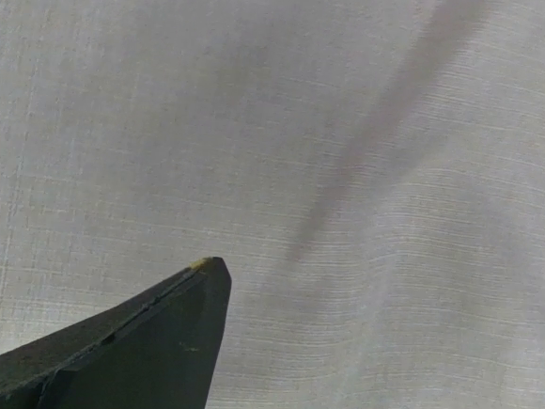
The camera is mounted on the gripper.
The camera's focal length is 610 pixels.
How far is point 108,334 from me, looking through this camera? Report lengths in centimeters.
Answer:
Roughly 10.3 cm.
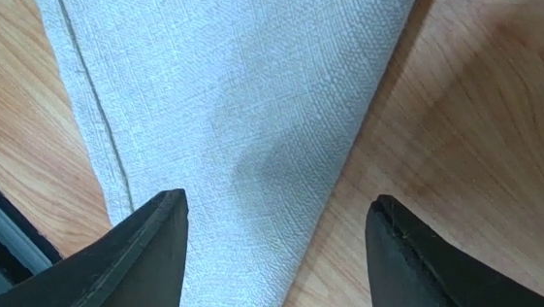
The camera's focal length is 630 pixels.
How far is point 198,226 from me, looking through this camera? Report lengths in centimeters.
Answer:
Roughly 19.3 cm.
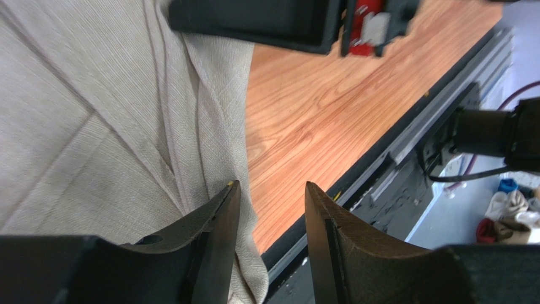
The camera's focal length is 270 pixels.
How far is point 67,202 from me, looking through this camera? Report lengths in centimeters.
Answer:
Roughly 12.6 cm.
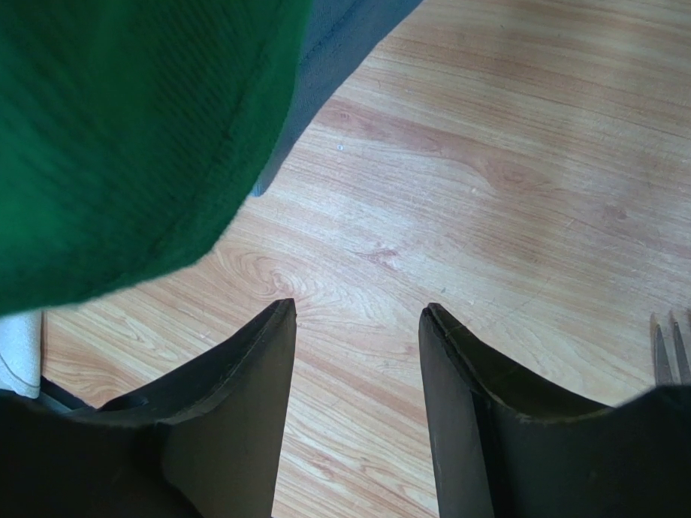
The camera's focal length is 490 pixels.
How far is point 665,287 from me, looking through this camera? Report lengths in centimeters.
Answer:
Roughly 20.3 cm.
